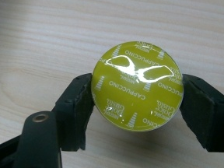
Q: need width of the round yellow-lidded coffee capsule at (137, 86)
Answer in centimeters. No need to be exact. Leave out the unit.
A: 5
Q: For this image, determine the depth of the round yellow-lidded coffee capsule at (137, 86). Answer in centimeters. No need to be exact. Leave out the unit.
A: 9
